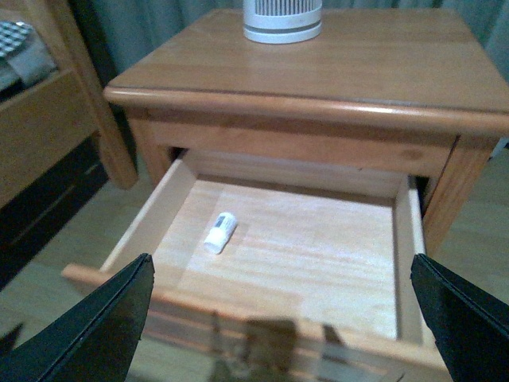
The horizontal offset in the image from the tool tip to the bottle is 57 mm to the left.
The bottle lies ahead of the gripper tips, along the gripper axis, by 283 mm.
